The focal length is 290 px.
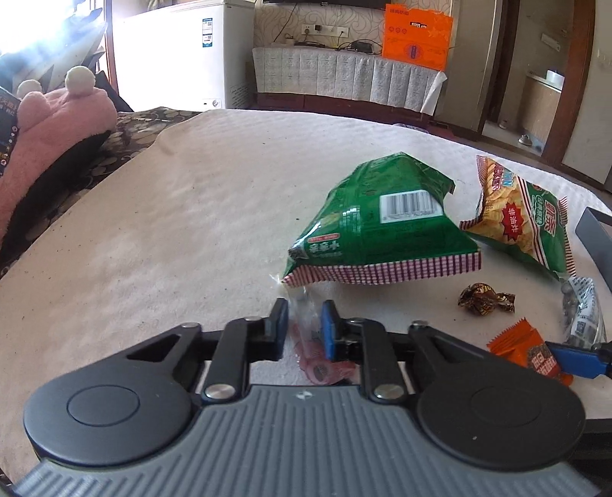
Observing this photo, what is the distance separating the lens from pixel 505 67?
2.290 metres

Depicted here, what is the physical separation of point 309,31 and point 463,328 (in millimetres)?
2230

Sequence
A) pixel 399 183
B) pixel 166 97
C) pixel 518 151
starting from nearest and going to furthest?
pixel 399 183 < pixel 166 97 < pixel 518 151

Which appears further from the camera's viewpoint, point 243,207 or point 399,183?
point 243,207

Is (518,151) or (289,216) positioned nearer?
(289,216)

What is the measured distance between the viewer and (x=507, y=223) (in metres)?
0.196

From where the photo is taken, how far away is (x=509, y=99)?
2.509m

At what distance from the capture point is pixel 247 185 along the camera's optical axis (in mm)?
288

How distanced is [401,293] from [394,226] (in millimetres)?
75

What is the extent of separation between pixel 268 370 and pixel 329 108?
6.060ft

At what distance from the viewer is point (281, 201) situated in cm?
26.9

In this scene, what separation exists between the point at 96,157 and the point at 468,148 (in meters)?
0.634

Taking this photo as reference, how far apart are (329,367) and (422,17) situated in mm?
1819

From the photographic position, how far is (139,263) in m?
0.198

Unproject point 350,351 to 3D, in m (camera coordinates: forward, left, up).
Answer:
(0.098, -0.016, -0.041)

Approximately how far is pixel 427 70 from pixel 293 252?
5.735ft

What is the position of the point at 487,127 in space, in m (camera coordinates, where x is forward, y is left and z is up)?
(2.360, -1.889, 1.163)

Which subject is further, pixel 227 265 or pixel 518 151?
pixel 518 151

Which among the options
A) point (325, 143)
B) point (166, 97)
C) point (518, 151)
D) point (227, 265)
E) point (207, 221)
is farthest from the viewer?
point (518, 151)

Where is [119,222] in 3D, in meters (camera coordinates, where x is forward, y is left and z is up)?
(0.235, 0.181, 0.017)

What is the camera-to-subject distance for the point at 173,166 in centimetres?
31.8

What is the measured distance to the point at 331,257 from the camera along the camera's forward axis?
15.2 cm

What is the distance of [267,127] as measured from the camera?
1.387 ft
